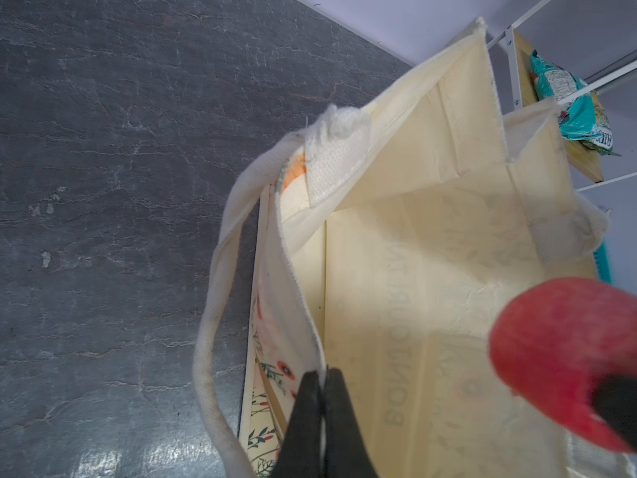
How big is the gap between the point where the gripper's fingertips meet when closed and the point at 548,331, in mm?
96

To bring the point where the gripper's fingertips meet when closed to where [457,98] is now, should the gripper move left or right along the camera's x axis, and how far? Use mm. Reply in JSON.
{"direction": "right", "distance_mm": 78}

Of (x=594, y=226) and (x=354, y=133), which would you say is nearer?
(x=354, y=133)

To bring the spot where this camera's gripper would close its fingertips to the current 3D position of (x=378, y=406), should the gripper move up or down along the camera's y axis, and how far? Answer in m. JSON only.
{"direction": "down", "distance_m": 0.127}

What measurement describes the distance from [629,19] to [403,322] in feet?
2.488

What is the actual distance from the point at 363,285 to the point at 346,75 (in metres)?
0.372

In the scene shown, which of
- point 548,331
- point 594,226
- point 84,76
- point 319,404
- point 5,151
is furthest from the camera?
point 84,76

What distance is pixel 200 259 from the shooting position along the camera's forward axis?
1.047 feet

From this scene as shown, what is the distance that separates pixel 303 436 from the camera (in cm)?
6.6

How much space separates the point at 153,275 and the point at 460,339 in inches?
13.22

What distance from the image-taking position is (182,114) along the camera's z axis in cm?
34.3

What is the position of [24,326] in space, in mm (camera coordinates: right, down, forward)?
(-266, 74, 241)

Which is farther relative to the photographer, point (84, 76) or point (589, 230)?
point (84, 76)

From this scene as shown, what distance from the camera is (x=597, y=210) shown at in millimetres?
198

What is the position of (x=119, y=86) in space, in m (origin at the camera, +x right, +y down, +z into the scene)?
(-0.238, -0.171, 0.315)

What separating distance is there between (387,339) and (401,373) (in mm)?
36

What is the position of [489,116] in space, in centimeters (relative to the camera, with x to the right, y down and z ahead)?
(9.3, -6.3, 14.6)

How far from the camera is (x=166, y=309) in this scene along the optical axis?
11.58 inches

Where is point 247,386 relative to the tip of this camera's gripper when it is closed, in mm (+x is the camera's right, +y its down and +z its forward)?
(-81, 111, 220)

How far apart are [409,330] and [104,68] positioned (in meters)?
0.459

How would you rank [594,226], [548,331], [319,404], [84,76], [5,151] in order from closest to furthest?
1. [319,404]
2. [548,331]
3. [594,226]
4. [5,151]
5. [84,76]

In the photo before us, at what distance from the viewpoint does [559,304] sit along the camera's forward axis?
0.367 ft

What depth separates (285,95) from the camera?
42.5 cm

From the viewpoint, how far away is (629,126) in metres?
0.638

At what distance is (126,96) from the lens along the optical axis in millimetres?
316

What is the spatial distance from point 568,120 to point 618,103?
35.9cm
